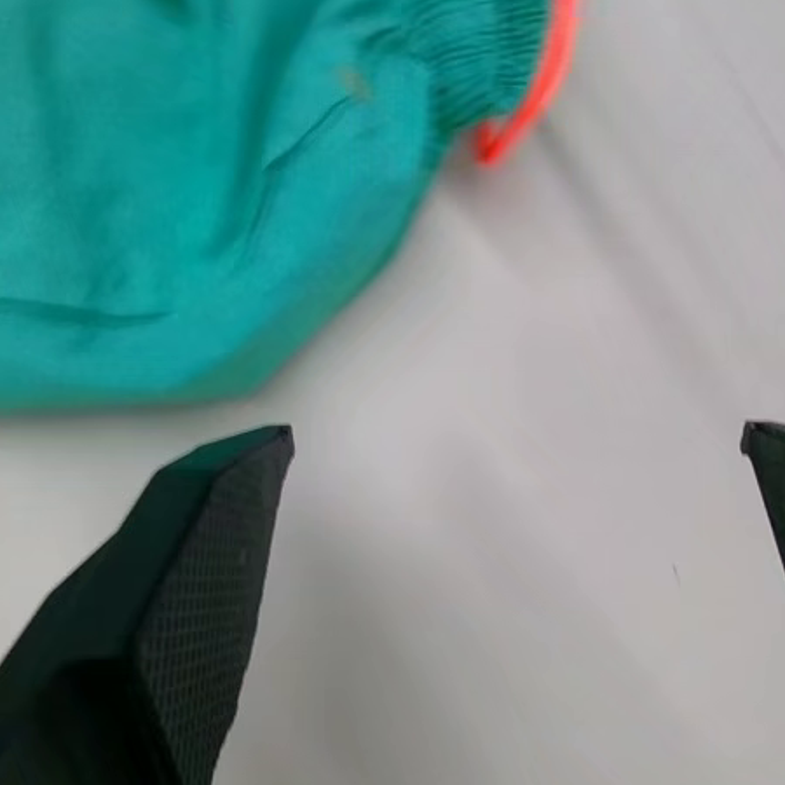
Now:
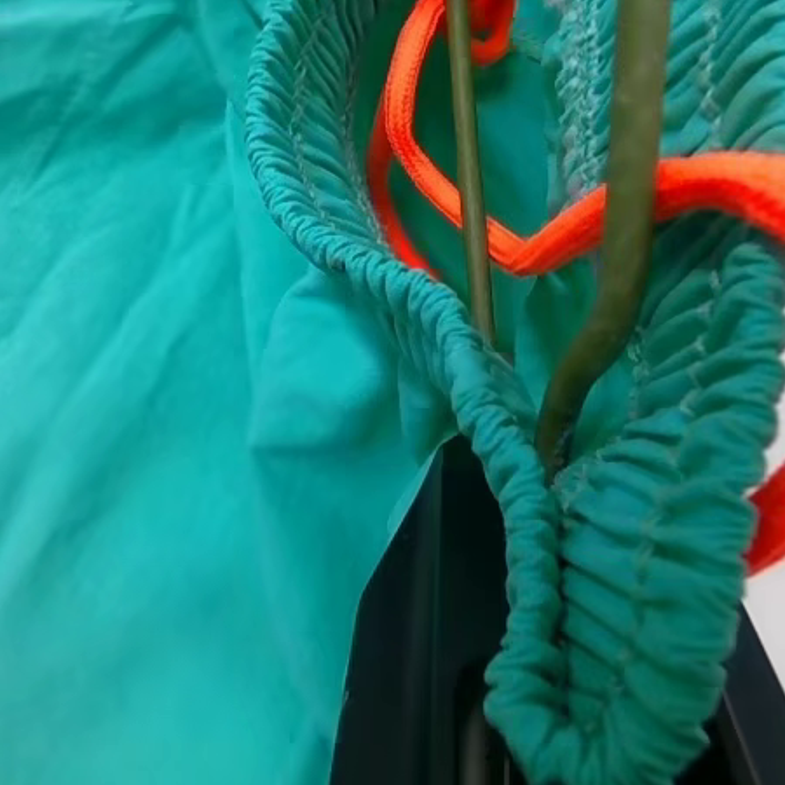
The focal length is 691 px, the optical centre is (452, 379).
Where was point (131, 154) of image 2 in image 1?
out of view
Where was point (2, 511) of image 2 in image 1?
out of view
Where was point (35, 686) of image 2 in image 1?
out of view
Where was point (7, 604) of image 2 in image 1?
out of view
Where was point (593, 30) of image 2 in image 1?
out of view
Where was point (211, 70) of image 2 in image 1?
out of view
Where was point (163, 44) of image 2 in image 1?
out of view
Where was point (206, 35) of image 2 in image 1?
out of view
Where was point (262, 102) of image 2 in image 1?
out of view
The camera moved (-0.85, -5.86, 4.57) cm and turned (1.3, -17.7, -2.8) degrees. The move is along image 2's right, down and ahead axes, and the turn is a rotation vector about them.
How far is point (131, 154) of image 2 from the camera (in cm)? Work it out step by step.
Same point in image 1: out of view, so can't triangulate
Estimated depth ~ 16.6 cm
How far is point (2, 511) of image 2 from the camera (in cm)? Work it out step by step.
Same point in image 1: out of view, so can't triangulate
Estimated depth ~ 13.7 cm
